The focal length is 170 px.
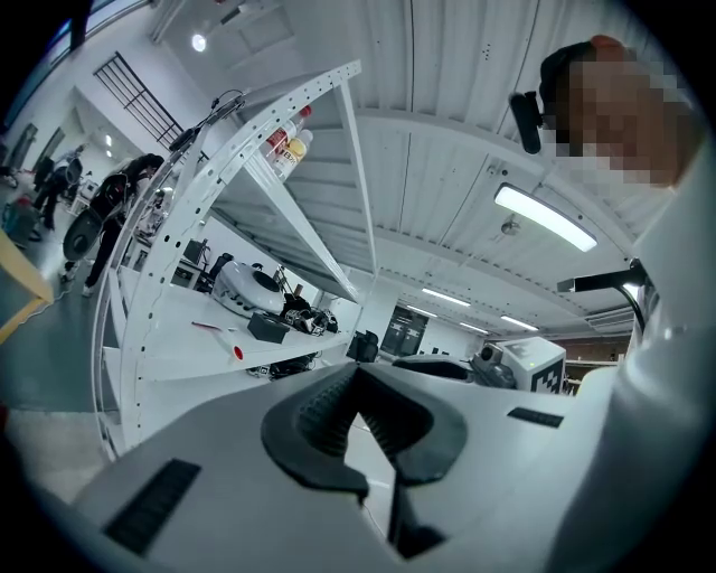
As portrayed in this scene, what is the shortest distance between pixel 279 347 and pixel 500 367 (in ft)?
2.092

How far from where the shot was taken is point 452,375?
0.177 meters

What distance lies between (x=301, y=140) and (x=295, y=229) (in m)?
0.245

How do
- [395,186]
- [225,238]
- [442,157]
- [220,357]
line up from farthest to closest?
[225,238], [395,186], [442,157], [220,357]

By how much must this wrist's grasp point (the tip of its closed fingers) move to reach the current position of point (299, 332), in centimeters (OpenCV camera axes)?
(-36.5, 23.3, 85.0)

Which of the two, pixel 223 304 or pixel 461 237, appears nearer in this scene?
pixel 223 304

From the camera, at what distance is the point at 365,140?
159.4cm

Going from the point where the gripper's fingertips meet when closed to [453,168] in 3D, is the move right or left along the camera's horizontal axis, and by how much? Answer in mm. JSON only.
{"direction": "right", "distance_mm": 1056}

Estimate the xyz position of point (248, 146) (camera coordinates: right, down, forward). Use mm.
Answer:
(-196, -249, 218)

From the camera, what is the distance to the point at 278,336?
1.982 ft

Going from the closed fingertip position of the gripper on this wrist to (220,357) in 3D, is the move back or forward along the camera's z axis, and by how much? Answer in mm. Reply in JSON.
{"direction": "forward", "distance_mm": 198}

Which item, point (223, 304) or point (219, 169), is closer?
point (219, 169)

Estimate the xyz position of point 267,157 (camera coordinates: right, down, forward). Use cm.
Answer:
(-19.4, -27.4, 28.3)

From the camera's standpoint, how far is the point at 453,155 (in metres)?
1.370

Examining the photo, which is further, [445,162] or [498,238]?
[498,238]

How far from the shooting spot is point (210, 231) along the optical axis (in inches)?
161.49

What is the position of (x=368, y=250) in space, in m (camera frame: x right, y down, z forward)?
(0.094, -0.340, 1.601)

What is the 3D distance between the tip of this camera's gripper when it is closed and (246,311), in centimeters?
80.2

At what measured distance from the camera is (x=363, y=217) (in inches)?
42.06

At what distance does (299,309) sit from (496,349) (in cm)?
117.7

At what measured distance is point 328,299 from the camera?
233.2cm

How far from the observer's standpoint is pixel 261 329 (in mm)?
542

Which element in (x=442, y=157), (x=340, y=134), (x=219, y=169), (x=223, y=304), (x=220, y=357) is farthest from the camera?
(x=442, y=157)

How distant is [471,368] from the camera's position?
17.4 centimetres

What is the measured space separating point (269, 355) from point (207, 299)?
1.544 ft

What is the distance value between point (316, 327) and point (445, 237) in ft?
9.150

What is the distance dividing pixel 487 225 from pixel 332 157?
8.112 feet
